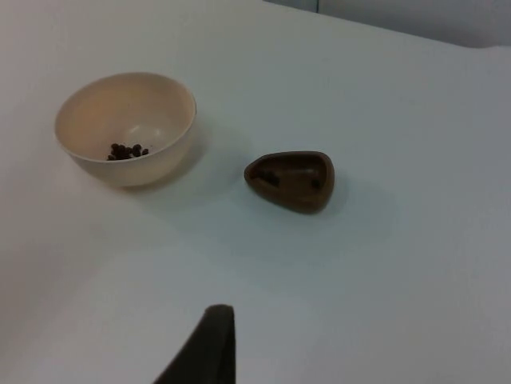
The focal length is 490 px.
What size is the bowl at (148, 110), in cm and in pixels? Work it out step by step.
Real size ~ 14.0 cm
Opposite edges: (55, 129), (192, 129)
Size in pixels = 192 - 55 = 137 px
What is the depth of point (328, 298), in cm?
43.3
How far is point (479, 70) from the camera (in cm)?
64.6
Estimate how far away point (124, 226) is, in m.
0.498
